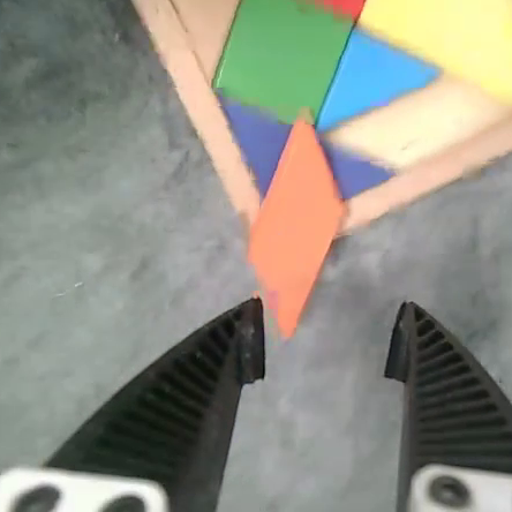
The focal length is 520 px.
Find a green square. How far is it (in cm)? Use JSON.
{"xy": [279, 62], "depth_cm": 16.9}
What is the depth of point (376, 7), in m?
0.169
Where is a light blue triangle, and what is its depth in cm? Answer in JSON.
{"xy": [383, 74], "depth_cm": 17.6}
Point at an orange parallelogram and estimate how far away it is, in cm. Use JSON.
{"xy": [296, 218], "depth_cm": 17.3}
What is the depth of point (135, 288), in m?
0.188
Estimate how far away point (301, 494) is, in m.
0.216
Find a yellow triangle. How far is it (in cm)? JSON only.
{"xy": [446, 15], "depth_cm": 17.2}
